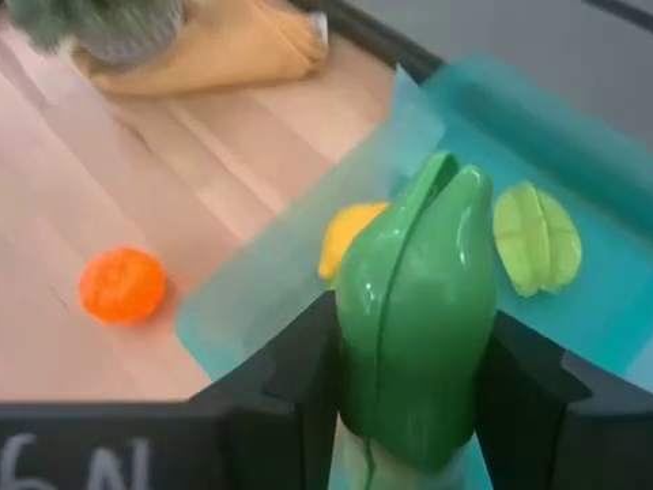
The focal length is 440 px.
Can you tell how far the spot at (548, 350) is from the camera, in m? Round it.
Close to 0.07 m.
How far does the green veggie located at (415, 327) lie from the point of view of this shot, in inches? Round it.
Around 3 in.
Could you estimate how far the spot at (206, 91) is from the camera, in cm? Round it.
Approximately 40 cm.
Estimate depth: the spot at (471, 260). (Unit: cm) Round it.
Close to 8 cm.
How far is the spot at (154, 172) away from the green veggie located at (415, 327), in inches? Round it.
My estimate is 13 in.
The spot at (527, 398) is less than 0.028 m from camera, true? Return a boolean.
false
